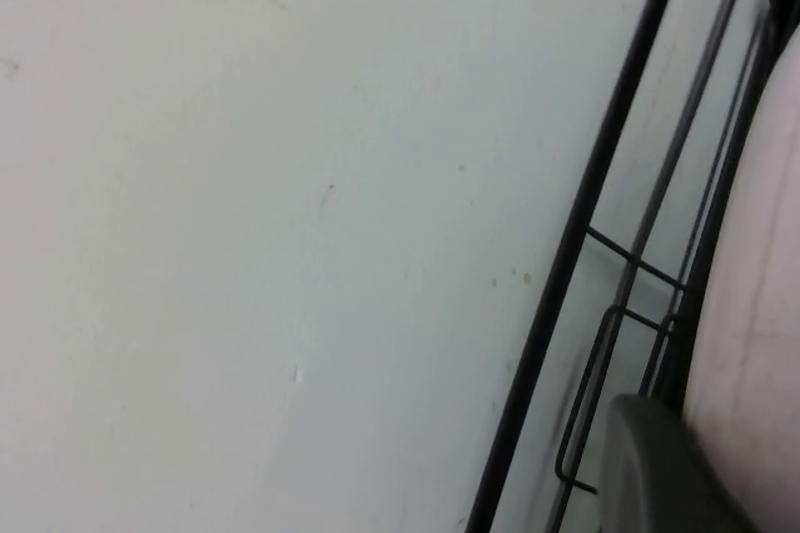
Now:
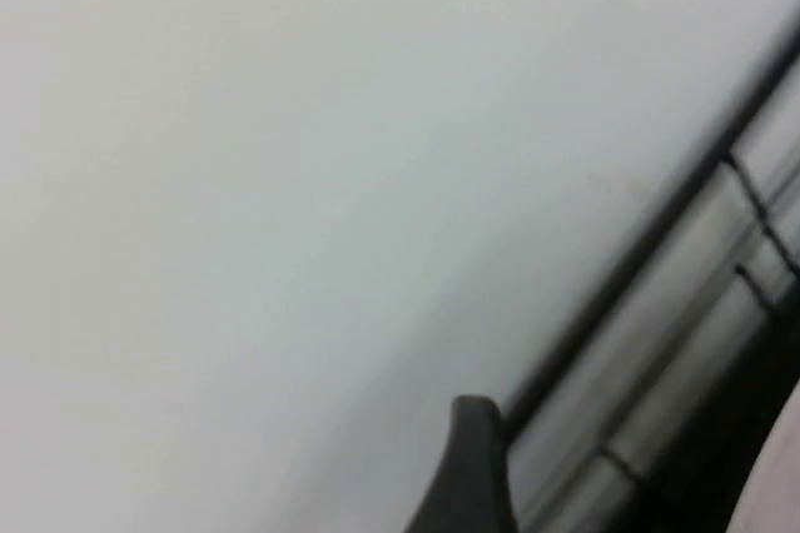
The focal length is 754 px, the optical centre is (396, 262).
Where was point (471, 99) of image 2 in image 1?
[369, 282]
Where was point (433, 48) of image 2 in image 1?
[329, 263]
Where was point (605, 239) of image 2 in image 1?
[515, 328]
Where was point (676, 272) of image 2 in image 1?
[589, 326]
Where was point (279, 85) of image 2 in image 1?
[235, 332]
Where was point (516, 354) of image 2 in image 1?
[482, 437]
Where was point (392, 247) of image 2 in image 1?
[353, 399]
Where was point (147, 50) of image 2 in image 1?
[147, 349]
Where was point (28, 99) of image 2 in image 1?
[86, 407]
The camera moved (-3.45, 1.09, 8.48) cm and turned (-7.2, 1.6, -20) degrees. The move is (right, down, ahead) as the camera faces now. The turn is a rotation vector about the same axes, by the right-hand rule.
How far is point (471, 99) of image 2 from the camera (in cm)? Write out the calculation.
In image 1: (369, 282)
Lens distortion: small
Corrected for the turn = (369, 282) rotated by (7.2, -1.6, 20) degrees = (359, 175)
Shift in x = 359 − 471 = -112 px
Pixels from centre = 359 − 396 = -37 px
Depth = (focal length × move right − pixels from centre × move ahead) / shift = (754 × (-3.45) − (-37) × 8.48) / (-112) = (-2601.3 − (-313.76)) / (-112) = -2287.54 / (-112) = 20.4 cm
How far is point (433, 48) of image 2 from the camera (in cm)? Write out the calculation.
In image 1: (329, 263)
Lens distortion: small
Corrected for the turn = (329, 263) rotated by (7.2, -1.6, 20) degrees = (328, 143)
Shift in x = 328 − 433 = -105 px
Pixels from centre = 328 − 396 = -68 px
Depth = (focal length × move right − pixels from centre × move ahead) / shift = (754 × (-3.45) − (-68) × 8.48) / (-105) = (-2601.3 − (-576.64)) / (-105) = -2024.66 / (-105) = 19.3 cm
